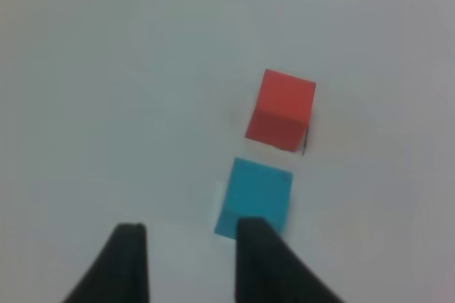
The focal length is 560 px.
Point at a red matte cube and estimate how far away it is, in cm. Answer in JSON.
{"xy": [280, 119], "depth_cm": 40.8}
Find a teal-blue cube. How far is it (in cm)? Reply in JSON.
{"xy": [259, 188], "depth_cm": 36.6}
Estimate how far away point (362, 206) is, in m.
0.40
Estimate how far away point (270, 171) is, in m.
0.38
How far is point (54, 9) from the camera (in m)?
0.51
